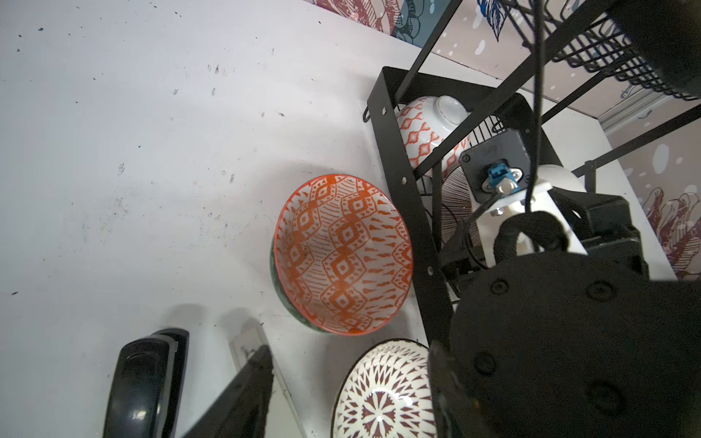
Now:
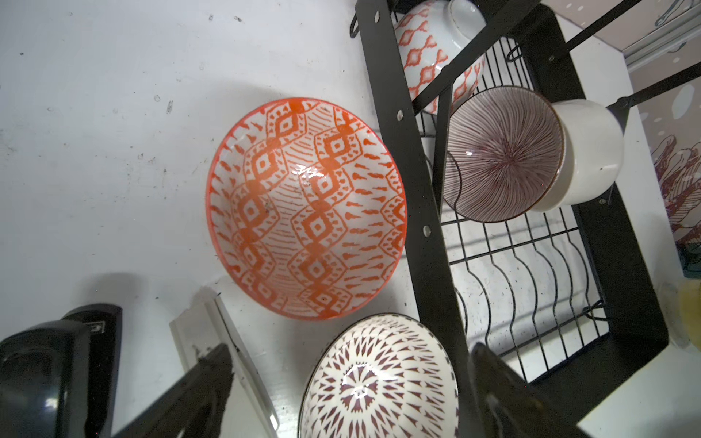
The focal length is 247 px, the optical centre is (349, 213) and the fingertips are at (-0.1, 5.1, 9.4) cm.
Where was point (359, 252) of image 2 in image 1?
[376, 287]
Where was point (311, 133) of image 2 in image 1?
[339, 196]
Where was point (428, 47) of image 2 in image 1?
[423, 130]
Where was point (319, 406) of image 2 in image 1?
[344, 427]
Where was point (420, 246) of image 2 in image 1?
[426, 284]
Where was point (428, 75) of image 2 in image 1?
[424, 149]
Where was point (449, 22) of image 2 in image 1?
[438, 113]
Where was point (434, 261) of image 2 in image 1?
[438, 295]
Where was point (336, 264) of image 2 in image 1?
[358, 297]
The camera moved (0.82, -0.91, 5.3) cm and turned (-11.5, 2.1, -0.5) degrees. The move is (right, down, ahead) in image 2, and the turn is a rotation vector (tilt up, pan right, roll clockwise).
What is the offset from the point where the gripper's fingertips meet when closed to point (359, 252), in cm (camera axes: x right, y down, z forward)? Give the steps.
In image 1: (376, 287)
Lens distortion: small, but non-square pixels can throw off triangulation
Depth: about 17.6 cm
Right of the camera: about 0.7 cm
Down from the camera: about 2.6 cm
From the fingertips = (right, down, depth) - fingertips = (0.7, 2.6, 17.6) - (-0.1, 5.1, 9.4) = (0.8, -2.5, 8.2) cm
Between the fingers? no
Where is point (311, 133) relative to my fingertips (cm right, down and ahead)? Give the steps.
In image 1: (339, 196)
Lens distortion: small
Without the rotation = (339, 196) rotated by (11.5, -2.1, 0.5) degrees = (330, 145)
Parallax in x = 330 - 311 = 19 px
Pixels from centre = 330 - 349 = -19 px
Depth = (focal length * move right - pixels from centre * move ahead) / parallax = (247 * 0.82 - (-19) * 5.3) / 19 = (202.54 - (-100.7)) / 19 = 303.24 / 19 = 16.0 cm
Right of the camera: about -2.4 cm
Down from the camera: about -4.9 cm
From the fingertips = (right, down, depth) - fingertips = (-2.4, -4.9, 16.0) - (-0.1, 5.1, 9.4) = (-2.3, -10.0, 6.6) cm
Between the fingers? no
